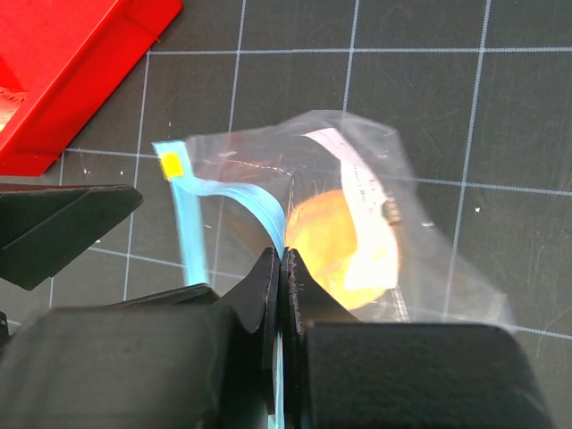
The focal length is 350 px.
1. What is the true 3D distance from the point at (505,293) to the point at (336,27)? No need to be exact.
About 266 mm.
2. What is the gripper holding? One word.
Bag
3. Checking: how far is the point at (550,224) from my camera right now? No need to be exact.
About 266 mm.
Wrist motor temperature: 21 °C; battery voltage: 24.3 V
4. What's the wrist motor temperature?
21 °C
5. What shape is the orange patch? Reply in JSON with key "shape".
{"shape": "oval"}
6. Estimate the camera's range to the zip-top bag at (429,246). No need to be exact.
About 291 mm.
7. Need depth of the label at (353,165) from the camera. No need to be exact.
About 307 mm.
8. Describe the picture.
A dark gripper holds a clear plastic bag with a blue strip and an orange patch above a dark surface marked with a light grid, with a red object in the corner.
